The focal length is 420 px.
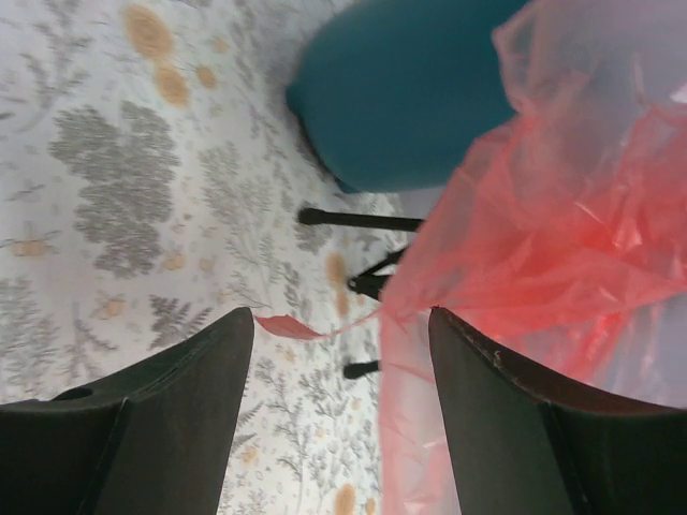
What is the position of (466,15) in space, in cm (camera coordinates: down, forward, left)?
(-18.2, 30.8, -9.0)

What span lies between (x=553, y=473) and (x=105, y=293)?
0.297 meters

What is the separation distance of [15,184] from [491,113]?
0.331 metres

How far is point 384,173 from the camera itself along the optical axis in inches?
17.19

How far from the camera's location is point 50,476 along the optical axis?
5.3 centimetres

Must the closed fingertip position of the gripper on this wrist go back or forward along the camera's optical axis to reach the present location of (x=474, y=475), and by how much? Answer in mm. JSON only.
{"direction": "back", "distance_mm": 52}

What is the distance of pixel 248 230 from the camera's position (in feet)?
1.286

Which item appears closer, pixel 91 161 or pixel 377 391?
pixel 91 161

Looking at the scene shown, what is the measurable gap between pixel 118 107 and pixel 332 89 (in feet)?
0.624

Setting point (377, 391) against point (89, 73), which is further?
point (377, 391)

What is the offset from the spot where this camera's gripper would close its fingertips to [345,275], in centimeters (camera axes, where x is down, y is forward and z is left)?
(-0.4, 35.4, -0.3)

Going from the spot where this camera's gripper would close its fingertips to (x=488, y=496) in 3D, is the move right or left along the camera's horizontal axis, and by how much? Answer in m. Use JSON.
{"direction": "right", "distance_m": 0.032}

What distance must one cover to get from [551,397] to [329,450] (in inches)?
16.80

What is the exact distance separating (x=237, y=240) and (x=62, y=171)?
0.478 ft

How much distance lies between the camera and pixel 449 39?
0.321 metres

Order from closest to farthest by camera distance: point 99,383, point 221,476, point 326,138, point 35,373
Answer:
point 99,383
point 221,476
point 35,373
point 326,138

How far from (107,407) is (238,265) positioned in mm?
324

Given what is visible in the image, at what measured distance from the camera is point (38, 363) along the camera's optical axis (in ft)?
0.827

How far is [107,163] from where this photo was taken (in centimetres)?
29.5

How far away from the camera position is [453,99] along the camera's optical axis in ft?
1.115

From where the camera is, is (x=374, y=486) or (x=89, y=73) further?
(x=374, y=486)

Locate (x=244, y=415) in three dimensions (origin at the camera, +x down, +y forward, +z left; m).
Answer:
(0.135, 0.371, 0.088)

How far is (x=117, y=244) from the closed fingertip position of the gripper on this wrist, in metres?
0.218

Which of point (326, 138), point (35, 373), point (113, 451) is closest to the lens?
point (113, 451)

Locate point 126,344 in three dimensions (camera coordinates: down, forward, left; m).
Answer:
(0.058, 0.295, 0.153)

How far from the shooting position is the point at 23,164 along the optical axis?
25.4 cm

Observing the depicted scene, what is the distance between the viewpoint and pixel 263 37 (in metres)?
0.426
